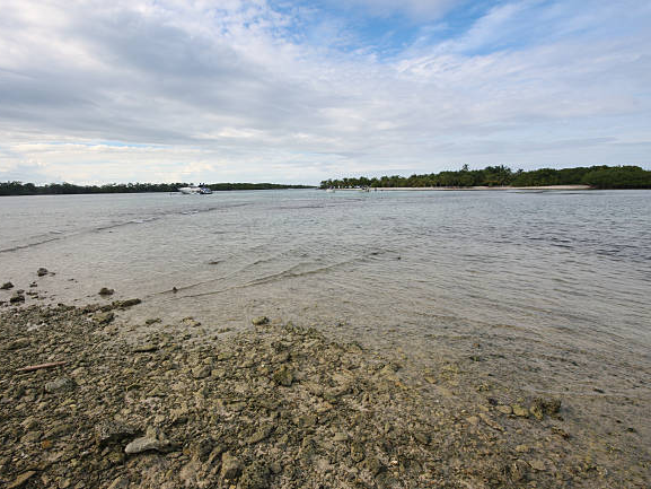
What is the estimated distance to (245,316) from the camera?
9042mm

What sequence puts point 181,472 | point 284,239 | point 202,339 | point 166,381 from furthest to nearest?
1. point 284,239
2. point 202,339
3. point 166,381
4. point 181,472

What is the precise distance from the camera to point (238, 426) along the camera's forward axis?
4.53 meters

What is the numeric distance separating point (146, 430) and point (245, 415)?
4.16 ft

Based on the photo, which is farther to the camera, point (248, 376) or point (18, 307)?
point (18, 307)

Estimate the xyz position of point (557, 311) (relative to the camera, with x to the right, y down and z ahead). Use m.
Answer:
(6.44, 1.85, 9.17)

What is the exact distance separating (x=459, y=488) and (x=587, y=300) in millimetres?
9166

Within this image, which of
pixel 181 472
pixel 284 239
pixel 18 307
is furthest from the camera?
pixel 284 239

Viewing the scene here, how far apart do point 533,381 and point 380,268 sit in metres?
9.39

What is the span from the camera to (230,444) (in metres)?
4.20

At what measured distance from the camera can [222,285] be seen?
40.6ft

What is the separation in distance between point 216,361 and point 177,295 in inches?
220

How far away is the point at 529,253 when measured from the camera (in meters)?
17.7

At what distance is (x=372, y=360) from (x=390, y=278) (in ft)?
22.7

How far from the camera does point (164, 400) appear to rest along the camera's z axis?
5.10 metres

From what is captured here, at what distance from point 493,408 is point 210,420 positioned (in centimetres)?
414

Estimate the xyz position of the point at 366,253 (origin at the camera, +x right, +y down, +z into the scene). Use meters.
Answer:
(2.29, 0.52, 18.71)

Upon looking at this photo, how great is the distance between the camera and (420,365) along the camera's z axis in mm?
6295

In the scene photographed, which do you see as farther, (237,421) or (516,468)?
(237,421)

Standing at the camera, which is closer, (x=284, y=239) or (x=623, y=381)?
(x=623, y=381)

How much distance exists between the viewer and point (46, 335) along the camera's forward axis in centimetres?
770

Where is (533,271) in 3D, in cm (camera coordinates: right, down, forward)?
(862, 113, 1376)

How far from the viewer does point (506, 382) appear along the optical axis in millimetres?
5717
